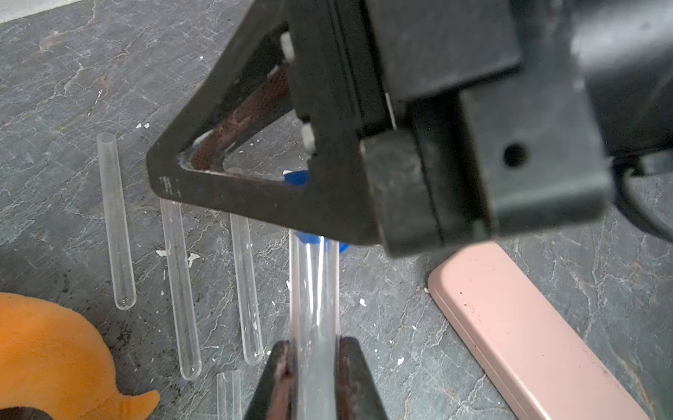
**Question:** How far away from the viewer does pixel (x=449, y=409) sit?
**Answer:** 246 millimetres

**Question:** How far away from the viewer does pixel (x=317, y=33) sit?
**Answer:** 71 millimetres

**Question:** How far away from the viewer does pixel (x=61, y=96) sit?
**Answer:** 287 millimetres

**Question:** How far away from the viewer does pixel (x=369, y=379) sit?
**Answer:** 76 millimetres

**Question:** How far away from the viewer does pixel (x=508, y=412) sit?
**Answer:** 253 millimetres

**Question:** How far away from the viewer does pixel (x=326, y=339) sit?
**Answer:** 89 millimetres

